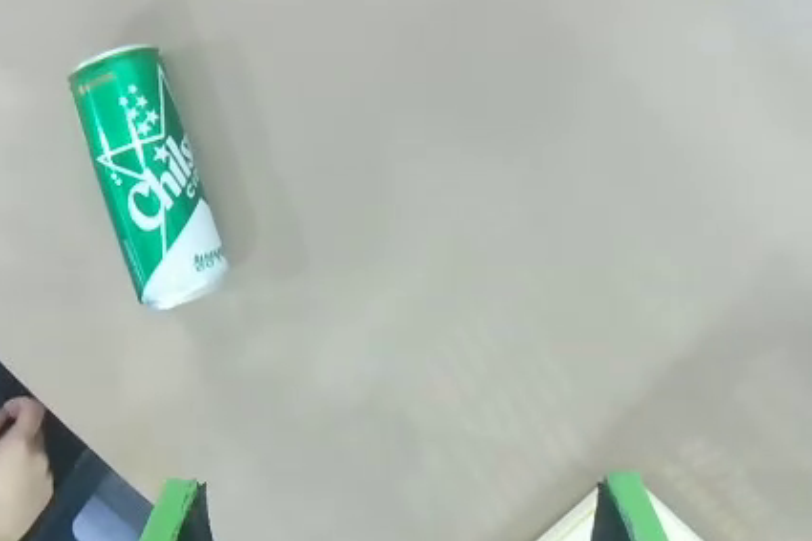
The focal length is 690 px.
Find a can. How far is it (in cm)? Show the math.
Position in the image: (138, 138)
Edges: (101, 191), (193, 163)
Size in the image = √((193 - 101)² + (191 - 163)²) = 96 px
Real size ≈ 4.9 cm
Distance = focal length × real size / size in the image = 690 × 4.9 / 96 = 35.2 cm
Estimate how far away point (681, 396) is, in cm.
34.7
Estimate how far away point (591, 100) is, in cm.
31.6
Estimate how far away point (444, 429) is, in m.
0.380
